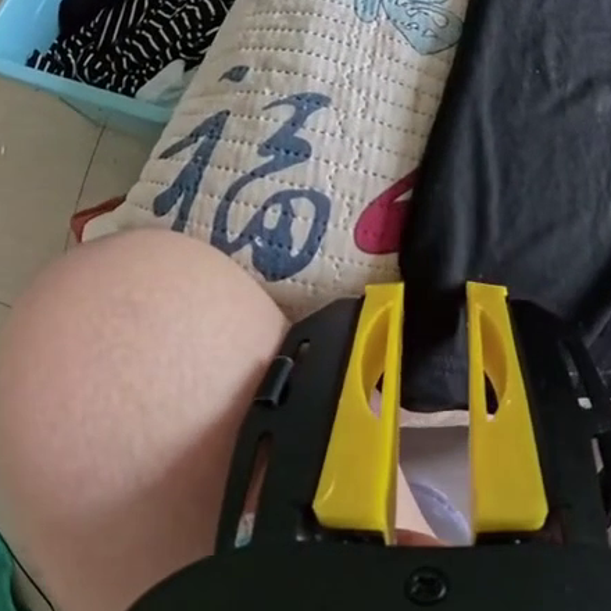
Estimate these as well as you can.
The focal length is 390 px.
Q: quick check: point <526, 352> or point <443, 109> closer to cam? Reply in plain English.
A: Point <526, 352> sits closer.
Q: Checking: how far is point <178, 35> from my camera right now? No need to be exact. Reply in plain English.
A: The depth is 460 mm.
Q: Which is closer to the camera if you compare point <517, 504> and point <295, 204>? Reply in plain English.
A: Looks like point <517, 504>.
